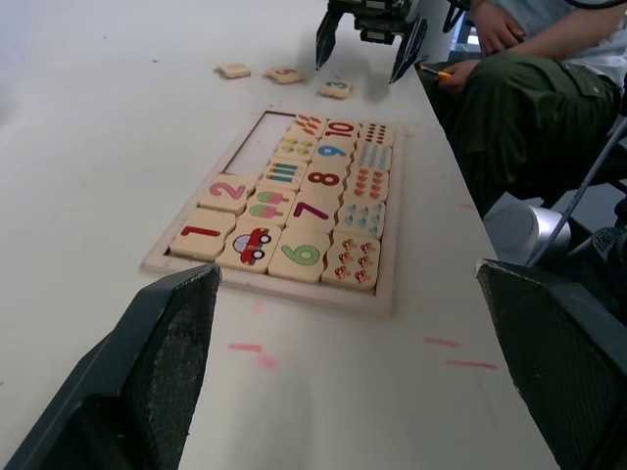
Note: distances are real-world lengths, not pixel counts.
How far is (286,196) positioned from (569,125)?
0.796 m

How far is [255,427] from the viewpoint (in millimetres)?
145

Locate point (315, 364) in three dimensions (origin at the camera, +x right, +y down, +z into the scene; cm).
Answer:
(0.1, 5.6, 16.6)

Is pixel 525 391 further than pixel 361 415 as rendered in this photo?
No

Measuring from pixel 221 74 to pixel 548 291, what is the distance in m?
0.404

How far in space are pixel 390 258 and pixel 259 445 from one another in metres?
0.115

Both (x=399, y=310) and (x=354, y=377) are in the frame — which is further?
(x=399, y=310)

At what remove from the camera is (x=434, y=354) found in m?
0.173

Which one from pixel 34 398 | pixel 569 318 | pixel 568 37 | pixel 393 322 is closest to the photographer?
pixel 569 318

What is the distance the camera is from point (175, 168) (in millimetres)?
271

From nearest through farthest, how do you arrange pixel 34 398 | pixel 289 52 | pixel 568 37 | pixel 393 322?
pixel 34 398
pixel 393 322
pixel 289 52
pixel 568 37

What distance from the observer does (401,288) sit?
201 millimetres

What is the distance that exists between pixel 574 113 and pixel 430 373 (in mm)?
843

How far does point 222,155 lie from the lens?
287 mm

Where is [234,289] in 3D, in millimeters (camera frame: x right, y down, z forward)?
(-40, 27, 193)

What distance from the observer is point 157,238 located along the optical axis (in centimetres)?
21.7

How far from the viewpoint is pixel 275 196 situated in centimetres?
24.5

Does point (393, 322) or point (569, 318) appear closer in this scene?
point (569, 318)

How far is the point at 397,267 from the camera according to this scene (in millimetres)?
212

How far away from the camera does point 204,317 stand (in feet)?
0.295

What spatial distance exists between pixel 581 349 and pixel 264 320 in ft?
0.448

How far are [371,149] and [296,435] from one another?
214 mm

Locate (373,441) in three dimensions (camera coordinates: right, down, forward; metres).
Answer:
(0.022, 0.077, 0.144)
